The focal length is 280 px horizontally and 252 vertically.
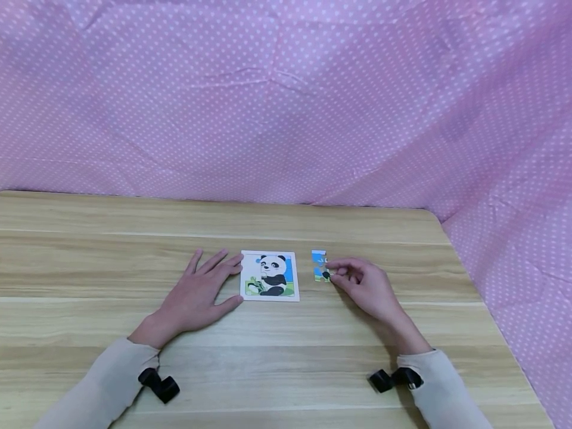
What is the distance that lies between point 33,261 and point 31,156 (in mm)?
220

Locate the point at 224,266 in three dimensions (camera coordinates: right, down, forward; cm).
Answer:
(-11.2, 10.5, 49.4)

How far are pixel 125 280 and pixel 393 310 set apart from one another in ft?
1.50

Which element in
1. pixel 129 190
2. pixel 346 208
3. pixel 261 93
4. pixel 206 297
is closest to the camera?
pixel 261 93

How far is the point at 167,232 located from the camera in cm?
53.6

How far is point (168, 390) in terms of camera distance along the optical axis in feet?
1.17

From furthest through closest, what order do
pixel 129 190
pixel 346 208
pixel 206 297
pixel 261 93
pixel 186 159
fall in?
pixel 346 208, pixel 129 190, pixel 186 159, pixel 206 297, pixel 261 93

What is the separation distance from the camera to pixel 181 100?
41.4 cm

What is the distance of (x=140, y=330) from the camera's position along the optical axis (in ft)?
1.23

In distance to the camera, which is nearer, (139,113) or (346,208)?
(139,113)

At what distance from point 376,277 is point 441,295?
0.18 m

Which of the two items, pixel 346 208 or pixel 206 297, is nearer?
pixel 206 297

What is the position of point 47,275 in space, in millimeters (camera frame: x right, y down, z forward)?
(-416, 119, 438)

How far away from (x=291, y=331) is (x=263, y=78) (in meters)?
0.44

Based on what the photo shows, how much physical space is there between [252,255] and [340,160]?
26.9cm

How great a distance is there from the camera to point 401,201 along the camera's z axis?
2.272 ft

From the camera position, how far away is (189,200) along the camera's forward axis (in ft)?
2.01

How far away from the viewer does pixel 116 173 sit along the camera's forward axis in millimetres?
524

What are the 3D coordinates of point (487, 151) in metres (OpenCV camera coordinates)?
(0.380, -0.133, 0.576)

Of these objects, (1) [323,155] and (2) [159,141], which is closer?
(2) [159,141]

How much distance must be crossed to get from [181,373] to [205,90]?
1.553 feet

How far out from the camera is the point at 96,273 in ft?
1.52

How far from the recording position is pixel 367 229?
640mm
